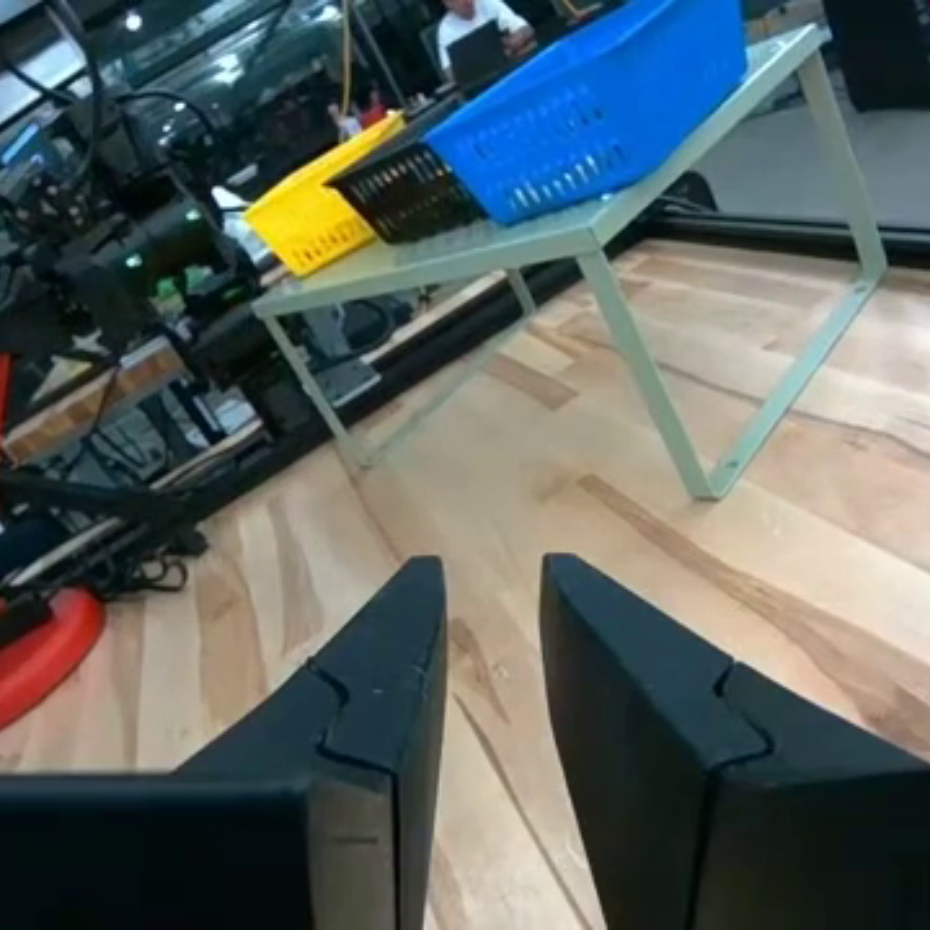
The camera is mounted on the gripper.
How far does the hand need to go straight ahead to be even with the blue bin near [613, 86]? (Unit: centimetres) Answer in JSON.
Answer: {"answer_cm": 33.4}
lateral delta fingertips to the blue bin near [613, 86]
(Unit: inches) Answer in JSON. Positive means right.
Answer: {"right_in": 2.9}
